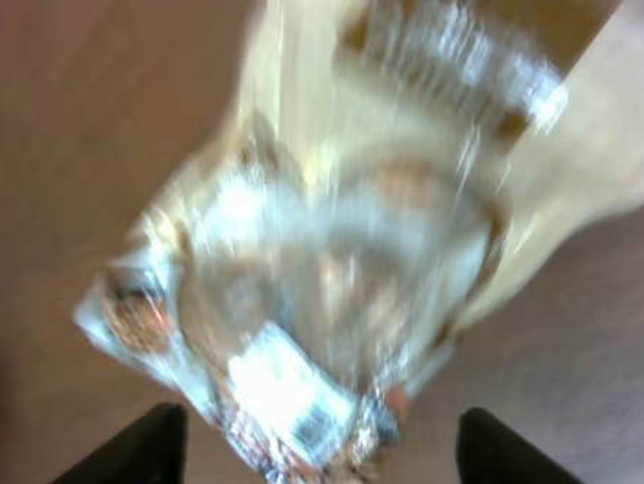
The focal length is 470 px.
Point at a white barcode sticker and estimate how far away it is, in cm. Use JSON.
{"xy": [302, 406], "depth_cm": 19.0}
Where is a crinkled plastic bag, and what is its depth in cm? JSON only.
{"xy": [410, 159], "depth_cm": 16.8}
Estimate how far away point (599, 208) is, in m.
0.16
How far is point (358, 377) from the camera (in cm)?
18.1
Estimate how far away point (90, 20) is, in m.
0.24
